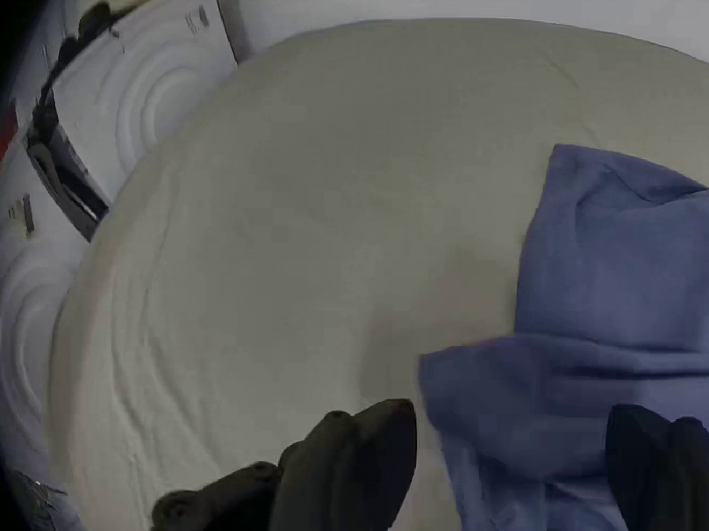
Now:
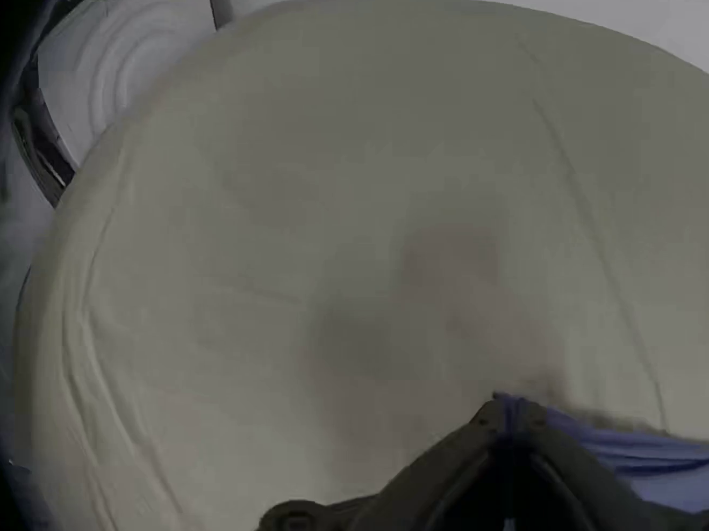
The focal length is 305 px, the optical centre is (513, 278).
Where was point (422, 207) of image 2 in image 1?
[514, 225]
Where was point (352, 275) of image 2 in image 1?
[458, 297]
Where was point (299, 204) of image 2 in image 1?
[381, 229]
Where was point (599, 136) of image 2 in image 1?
[652, 146]
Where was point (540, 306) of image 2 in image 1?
[642, 311]
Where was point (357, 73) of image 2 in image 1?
[405, 95]
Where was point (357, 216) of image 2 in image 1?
[450, 237]
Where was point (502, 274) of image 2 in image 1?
[604, 284]
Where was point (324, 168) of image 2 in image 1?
[400, 191]
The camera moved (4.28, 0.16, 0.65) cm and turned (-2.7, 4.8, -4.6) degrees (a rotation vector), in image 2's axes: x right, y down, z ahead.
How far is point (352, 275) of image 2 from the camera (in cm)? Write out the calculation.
Match in image 1: (458, 297)
Lens distortion: too large to triangulate
Depth by eye ~ 14.6 cm
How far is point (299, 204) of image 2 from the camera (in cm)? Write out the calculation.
Match in image 1: (381, 229)
Lens distortion: too large to triangulate
Depth by eye ~ 15.7 cm
